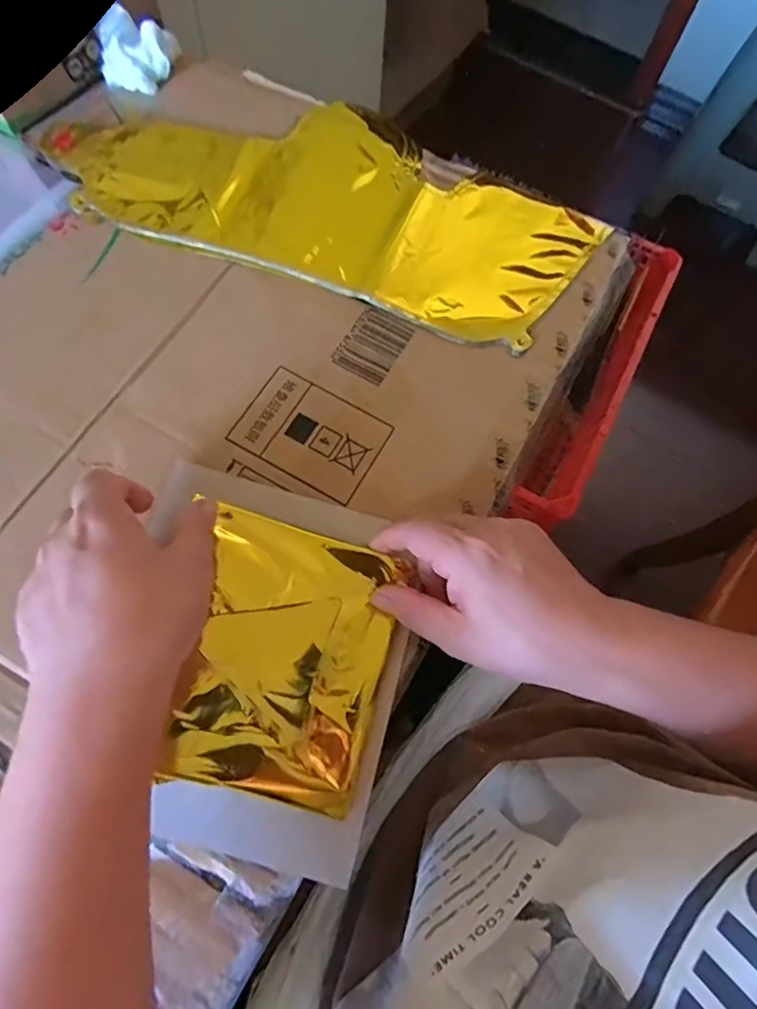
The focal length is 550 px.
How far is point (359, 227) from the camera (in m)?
0.418
